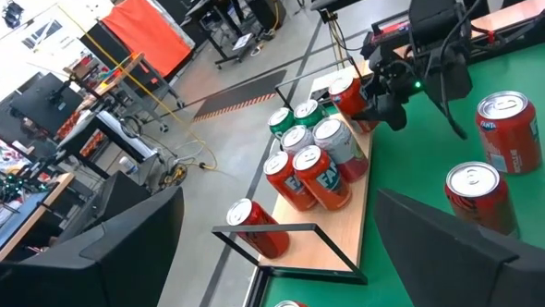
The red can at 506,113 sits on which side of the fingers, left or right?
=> right
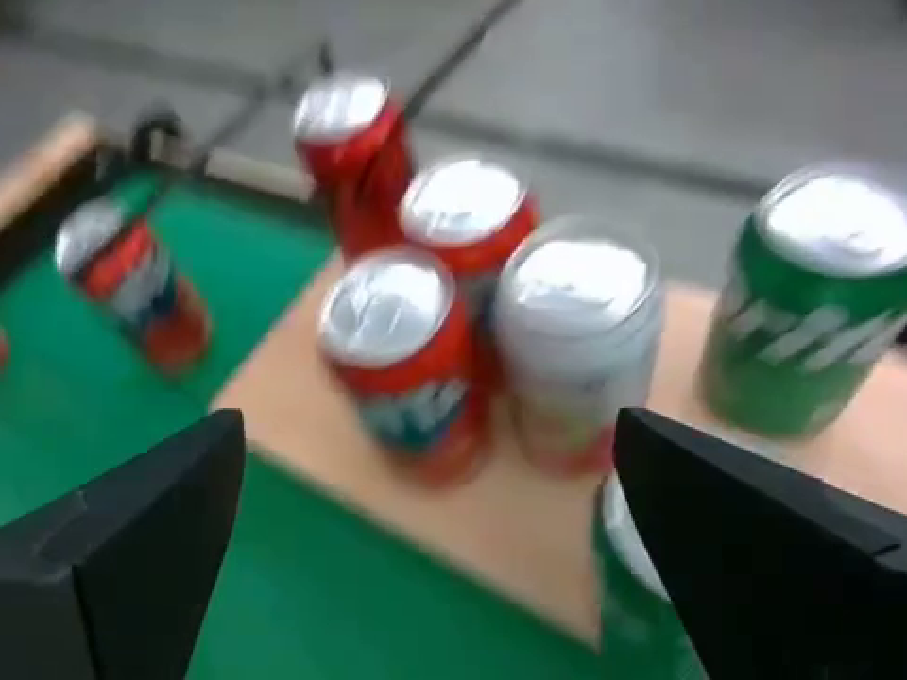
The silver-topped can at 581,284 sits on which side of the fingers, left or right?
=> right
